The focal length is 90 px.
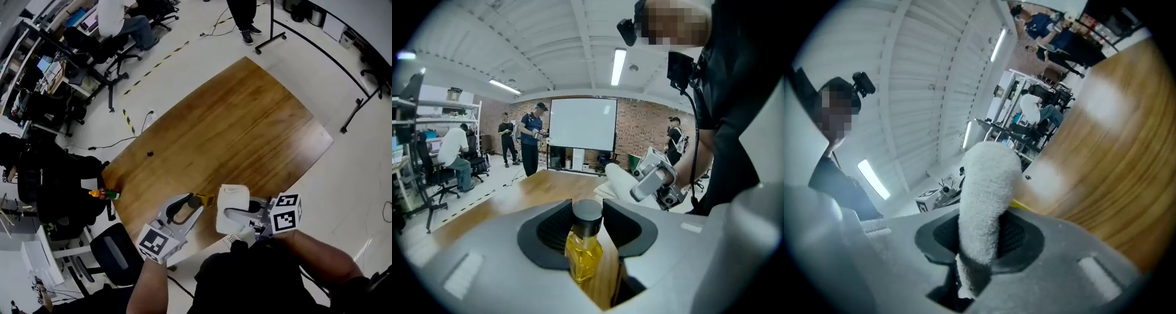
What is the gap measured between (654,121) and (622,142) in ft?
4.666

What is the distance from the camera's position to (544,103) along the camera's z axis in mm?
3005

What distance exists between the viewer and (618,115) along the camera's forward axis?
2.862 meters

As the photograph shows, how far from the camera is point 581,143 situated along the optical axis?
5.219 feet

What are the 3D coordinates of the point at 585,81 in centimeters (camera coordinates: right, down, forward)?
(-6.8, -247.7, 261.6)

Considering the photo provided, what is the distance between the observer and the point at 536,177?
1.836ft

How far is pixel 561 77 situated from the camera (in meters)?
2.394

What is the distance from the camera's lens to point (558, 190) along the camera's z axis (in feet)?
1.475

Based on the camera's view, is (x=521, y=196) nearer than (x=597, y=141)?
Yes

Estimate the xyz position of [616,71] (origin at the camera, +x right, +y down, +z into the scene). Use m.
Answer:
(0.587, -1.747, 1.511)

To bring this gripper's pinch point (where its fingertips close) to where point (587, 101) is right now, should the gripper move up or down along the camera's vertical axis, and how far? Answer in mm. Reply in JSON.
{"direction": "up", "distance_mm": 975}

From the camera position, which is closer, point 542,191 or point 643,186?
point 643,186

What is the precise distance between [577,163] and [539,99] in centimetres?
286.0

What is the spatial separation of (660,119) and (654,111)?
1.125 feet

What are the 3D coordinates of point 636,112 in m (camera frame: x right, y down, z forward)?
(1.649, -1.447, 2.762)

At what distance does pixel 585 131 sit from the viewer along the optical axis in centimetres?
155.7

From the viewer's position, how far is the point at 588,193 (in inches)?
17.94

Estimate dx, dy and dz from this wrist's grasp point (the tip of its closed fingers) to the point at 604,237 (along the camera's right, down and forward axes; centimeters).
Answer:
(4.3, 19.3, 11.1)

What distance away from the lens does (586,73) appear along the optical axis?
219.5 cm

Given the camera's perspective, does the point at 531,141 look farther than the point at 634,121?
No

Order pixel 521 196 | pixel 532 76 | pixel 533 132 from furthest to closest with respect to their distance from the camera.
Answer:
pixel 532 76 > pixel 533 132 > pixel 521 196

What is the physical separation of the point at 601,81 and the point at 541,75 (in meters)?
1.868

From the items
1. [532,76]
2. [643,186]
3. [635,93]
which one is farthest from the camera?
[635,93]

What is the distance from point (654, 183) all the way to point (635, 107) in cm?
343.0

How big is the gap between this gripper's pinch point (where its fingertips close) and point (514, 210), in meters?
0.356

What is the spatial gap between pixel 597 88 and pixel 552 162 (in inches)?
111.89

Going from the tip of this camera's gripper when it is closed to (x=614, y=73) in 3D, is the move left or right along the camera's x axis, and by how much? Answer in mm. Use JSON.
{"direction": "right", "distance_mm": 566}
